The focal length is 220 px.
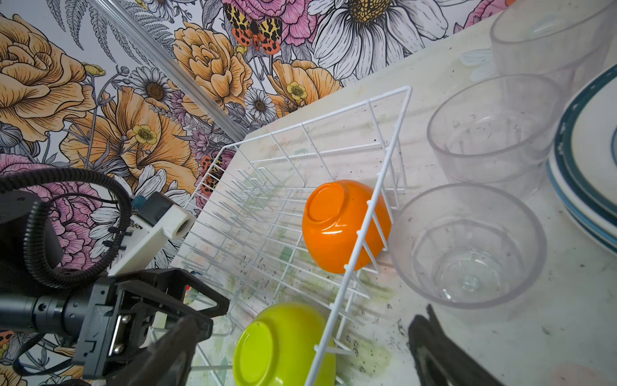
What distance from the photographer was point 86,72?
0.594 m

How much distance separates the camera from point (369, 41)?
0.476 m

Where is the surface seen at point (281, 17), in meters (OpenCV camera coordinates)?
(-0.049, -0.407, 0.502)

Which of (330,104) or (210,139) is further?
(210,139)

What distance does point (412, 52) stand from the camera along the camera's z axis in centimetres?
46.4

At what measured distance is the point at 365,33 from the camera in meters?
0.466

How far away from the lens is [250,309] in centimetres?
35.0

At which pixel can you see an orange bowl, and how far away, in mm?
[336,227], 229 mm

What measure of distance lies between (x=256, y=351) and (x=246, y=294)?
18.6 centimetres

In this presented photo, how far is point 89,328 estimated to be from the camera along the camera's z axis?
169 millimetres

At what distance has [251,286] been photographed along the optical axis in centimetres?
37.6

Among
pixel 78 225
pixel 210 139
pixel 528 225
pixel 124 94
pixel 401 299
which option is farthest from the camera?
pixel 210 139

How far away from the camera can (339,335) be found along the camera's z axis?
9.53 inches

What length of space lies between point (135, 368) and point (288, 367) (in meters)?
0.145

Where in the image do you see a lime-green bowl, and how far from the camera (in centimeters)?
[277,347], 19.1 centimeters

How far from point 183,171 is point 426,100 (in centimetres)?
74.8

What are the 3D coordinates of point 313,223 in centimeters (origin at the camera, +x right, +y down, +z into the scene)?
(1.3, 2.1, 24.9)

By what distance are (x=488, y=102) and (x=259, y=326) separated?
0.293m
